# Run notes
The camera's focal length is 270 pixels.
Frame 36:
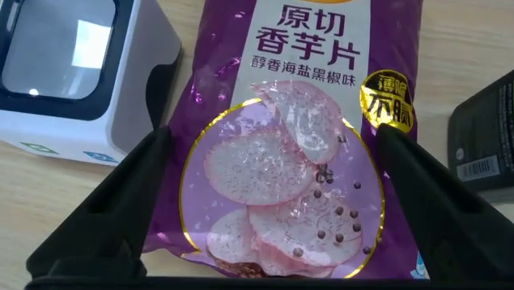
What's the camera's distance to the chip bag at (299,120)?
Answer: Looks like 127 mm.
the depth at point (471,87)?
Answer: Roughly 208 mm.
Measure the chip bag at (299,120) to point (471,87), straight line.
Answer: Straight line: 175 mm.
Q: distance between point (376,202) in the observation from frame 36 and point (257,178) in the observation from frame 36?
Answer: roughly 57 mm
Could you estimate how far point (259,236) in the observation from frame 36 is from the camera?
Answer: Looks like 122 mm.
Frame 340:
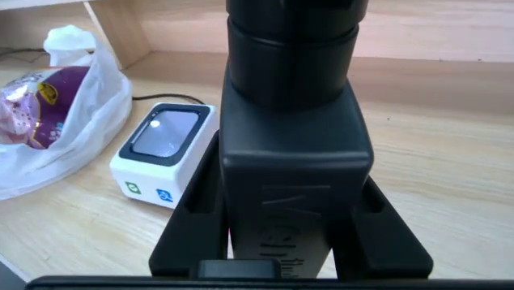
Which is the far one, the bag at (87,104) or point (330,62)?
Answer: Probably the bag at (87,104).
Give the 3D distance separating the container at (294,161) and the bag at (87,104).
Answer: Roughly 395 mm in a straight line.
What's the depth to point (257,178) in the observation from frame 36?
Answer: Point (257,178) in the observation from frame 36 sits about 124 mm away.
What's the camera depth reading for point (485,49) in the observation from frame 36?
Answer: The camera is 218 mm from point (485,49) in the observation from frame 36.
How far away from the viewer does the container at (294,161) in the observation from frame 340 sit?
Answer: I'd say 61 mm.
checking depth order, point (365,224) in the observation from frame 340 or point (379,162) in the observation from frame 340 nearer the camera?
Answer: The closer one is point (365,224) in the observation from frame 340.
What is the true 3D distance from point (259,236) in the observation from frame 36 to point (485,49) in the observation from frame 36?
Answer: I get 247 mm.
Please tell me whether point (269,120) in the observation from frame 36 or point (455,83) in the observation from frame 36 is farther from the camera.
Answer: Point (455,83) in the observation from frame 36.
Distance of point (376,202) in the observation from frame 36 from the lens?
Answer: It's about 124 mm away.
